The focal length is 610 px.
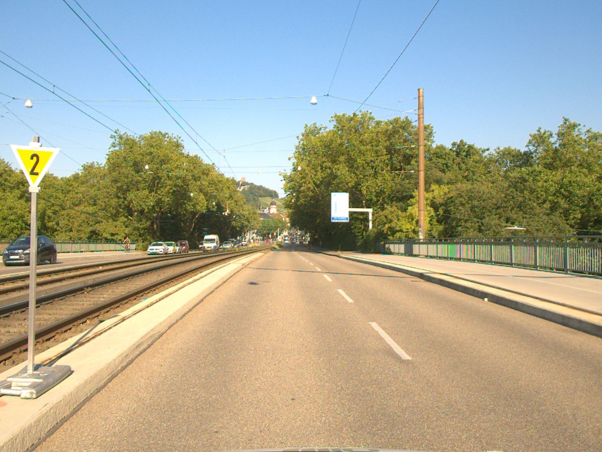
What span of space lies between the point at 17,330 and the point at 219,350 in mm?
3382

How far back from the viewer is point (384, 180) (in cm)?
7258

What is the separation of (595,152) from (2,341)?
54828 millimetres

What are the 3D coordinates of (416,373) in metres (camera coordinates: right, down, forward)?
(1.24, 1.51, 6.52)

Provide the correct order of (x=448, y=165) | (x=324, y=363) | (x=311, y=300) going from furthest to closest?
(x=448, y=165) → (x=311, y=300) → (x=324, y=363)

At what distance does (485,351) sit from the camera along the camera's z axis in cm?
774

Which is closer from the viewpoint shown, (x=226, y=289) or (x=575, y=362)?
(x=575, y=362)

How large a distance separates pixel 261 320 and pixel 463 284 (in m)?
7.99

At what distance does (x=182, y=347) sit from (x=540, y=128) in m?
55.7

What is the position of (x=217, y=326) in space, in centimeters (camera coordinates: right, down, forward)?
(-129, 147, 942)

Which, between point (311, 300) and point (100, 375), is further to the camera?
point (311, 300)

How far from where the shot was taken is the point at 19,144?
4.98 metres

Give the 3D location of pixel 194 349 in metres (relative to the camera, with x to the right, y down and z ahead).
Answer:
(-1.33, 1.47, 7.61)

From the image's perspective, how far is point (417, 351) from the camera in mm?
7651

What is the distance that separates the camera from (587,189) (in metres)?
49.1

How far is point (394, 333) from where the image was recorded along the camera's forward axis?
8.94 meters

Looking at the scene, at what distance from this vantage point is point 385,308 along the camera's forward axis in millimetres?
12016

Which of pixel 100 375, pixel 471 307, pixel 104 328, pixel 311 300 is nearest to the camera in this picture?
pixel 100 375

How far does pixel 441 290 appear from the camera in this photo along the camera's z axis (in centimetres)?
1613

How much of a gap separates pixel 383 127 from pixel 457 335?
61005 millimetres

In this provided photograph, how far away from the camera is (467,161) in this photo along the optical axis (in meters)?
67.9

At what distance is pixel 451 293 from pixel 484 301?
79.9 inches

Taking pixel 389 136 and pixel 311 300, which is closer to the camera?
pixel 311 300
